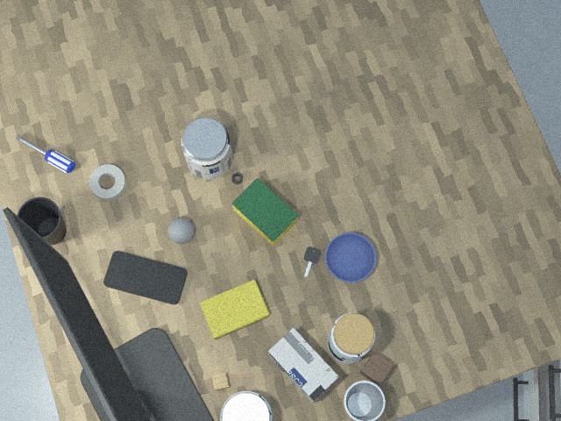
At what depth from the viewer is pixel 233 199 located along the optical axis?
61.62 inches

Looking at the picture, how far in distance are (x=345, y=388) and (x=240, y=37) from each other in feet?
2.318

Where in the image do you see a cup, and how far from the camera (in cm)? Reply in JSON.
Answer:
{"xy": [364, 401], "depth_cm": 146.1}

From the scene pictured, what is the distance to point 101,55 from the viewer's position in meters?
1.645

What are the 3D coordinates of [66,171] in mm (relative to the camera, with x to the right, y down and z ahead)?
(-400, -73, 1562)

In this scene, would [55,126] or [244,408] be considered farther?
[55,126]

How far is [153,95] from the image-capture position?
1622 mm

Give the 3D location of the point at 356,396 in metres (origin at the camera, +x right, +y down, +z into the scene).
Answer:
(0.132, 0.324, 1.464)

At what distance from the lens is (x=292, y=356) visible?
55.71 inches

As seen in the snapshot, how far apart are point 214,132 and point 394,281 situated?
42.3 cm

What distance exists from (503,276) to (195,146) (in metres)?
0.606

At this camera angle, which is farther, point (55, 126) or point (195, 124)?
point (55, 126)

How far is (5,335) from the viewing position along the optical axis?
2150mm

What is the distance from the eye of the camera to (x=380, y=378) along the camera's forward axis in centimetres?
143.7

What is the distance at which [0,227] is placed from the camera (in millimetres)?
2228

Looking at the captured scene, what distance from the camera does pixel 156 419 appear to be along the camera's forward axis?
144.6 cm

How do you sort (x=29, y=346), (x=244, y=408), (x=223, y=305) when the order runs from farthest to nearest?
1. (x=29, y=346)
2. (x=223, y=305)
3. (x=244, y=408)

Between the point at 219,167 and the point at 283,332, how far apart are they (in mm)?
319

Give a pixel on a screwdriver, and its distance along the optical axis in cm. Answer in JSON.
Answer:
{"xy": [52, 156], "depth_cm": 156.1}
